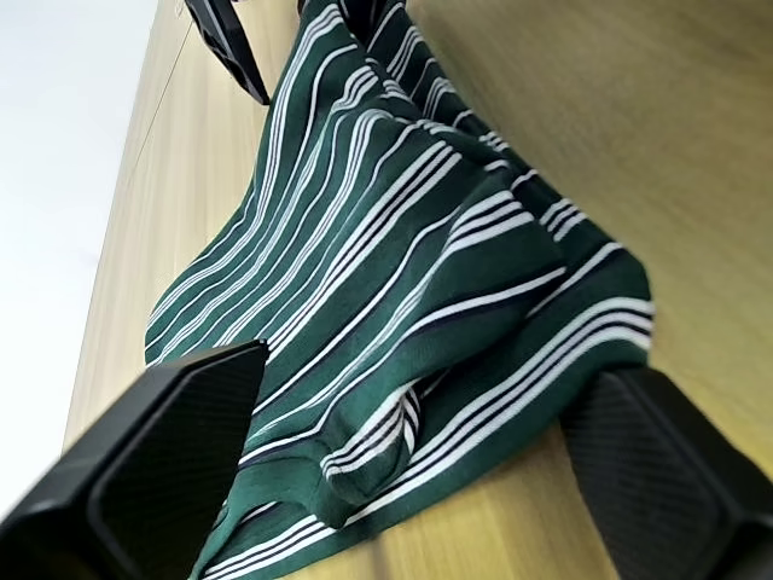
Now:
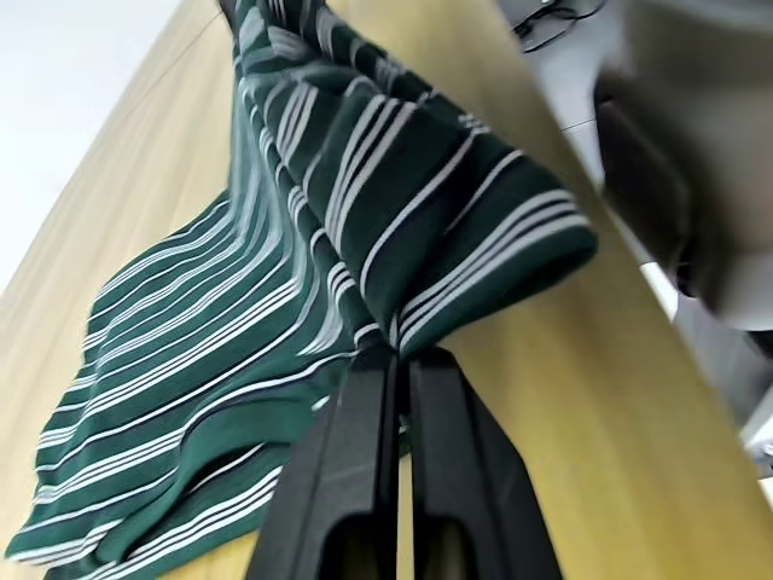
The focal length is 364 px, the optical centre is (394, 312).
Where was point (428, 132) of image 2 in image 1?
moved
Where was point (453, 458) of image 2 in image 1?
on the gripper
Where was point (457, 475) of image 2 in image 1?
on the gripper
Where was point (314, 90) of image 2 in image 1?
moved
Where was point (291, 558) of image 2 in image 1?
on the gripper
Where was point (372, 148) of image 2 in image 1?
moved
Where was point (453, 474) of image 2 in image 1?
on the gripper
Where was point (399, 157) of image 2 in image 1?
moved
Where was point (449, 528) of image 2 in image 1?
on the gripper
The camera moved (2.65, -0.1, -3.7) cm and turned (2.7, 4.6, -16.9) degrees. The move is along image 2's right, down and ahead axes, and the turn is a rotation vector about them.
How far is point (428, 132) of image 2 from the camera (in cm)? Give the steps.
In image 1: it moved, so can't triangulate
Depth by eye ≈ 9.4 cm
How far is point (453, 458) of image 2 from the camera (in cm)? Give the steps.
In image 1: it moves with the camera, so can't triangulate
Depth by eye ≈ 5.9 cm
